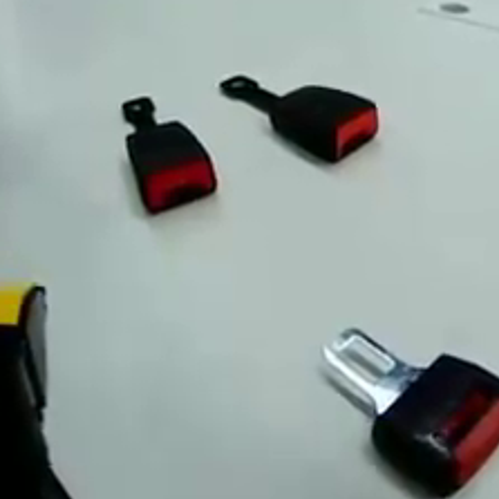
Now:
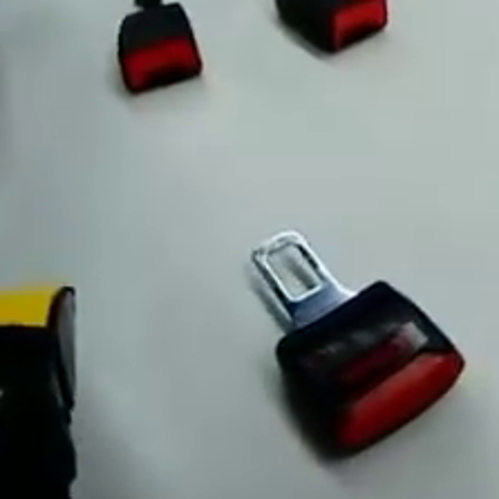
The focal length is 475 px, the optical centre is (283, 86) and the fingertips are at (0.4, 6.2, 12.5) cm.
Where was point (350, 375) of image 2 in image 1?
[445, 430]
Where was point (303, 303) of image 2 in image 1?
[380, 384]
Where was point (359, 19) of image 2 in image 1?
[356, 130]
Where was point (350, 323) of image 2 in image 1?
[430, 391]
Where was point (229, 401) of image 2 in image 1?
[331, 481]
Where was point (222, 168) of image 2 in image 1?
[263, 280]
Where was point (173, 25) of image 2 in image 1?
[185, 146]
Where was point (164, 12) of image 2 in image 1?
[166, 131]
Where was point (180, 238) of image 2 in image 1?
[243, 348]
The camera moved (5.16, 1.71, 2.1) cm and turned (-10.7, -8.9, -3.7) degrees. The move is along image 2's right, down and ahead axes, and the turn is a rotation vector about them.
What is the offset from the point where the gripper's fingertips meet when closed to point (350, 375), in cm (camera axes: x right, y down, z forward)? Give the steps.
In image 1: (445, 430)
Lens distortion: too large to triangulate
Estimated depth ≈ 11.6 cm
Right of the camera ≈ 1.9 cm
Down from the camera ≈ 8.2 cm
From the fingertips = (right, down, depth) - fingertips = (1.9, 8.2, 11.6) - (0.4, 6.2, 12.5) = (1.5, 2.0, -0.9) cm
Between the fingers? no
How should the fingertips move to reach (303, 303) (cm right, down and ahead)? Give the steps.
In image 1: (380, 384)
Lens distortion: too large to triangulate
Estimated depth ≈ 16.2 cm
Right of the camera ≈ 0.7 cm
Down from the camera ≈ 8.0 cm
From the fingertips = (right, down, depth) - fingertips = (0.7, 8.0, 16.2) - (0.4, 6.2, 12.5) = (0.3, 1.8, 3.7) cm
Between the fingers? no
